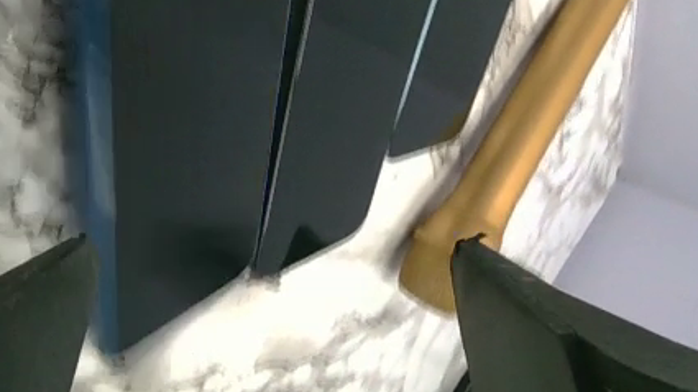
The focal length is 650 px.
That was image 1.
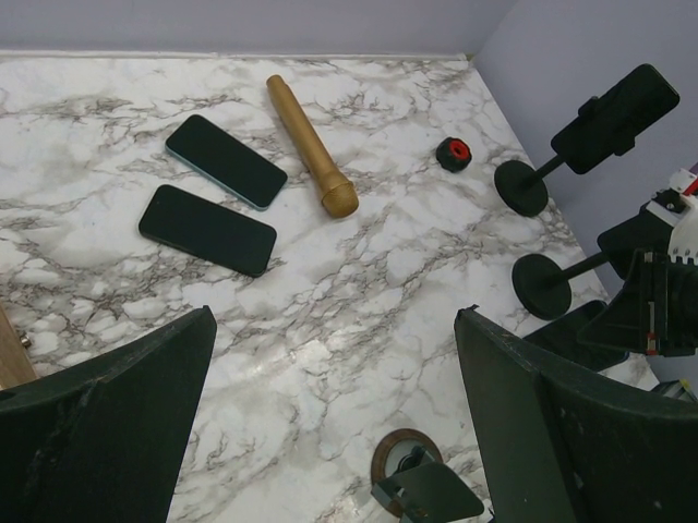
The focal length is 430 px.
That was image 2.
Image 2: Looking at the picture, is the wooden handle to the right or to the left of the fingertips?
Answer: Left.
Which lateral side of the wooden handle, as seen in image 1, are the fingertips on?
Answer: Left.
